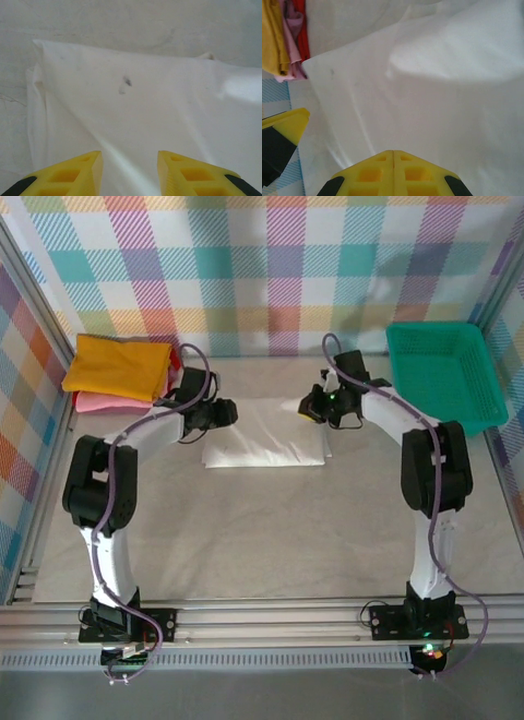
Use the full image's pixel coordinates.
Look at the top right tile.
Q1. What depth does the camera see the white shirt at column 446, row 102 at?
A1. 0.161 meters

Q2. Looking at this photo, what's the depth of the spot at pixel column 272, row 24?
A2. 0.339 meters

Q3. From the camera's viewpoint, is the spot at pixel column 466, row 147 closer in than the spot at pixel column 355, row 87?
A3. Yes

Q4. What's the 3D distance the white shirt at column 446, row 102 to the spot at pixel column 279, row 38?
A4. 0.380 meters

Q5. As seen in the photo, which lies farther from the camera: the spot at pixel column 399, row 35 or the spot at pixel column 268, row 30?
A5. The spot at pixel column 268, row 30

Q6. How much is the distance from the spot at pixel column 355, row 87 to the spot at pixel column 272, row 24?
A6. 0.249 meters

